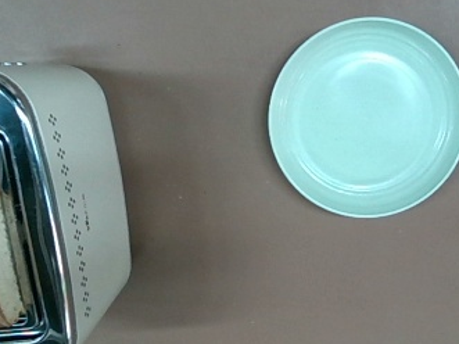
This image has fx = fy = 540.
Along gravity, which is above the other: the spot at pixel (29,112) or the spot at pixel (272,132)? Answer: The spot at pixel (29,112) is higher.
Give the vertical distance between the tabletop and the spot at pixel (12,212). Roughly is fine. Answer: It's 184 millimeters up.
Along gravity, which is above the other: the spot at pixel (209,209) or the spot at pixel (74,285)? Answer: It's the spot at pixel (74,285).
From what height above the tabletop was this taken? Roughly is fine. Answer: The camera is at 553 millimeters.
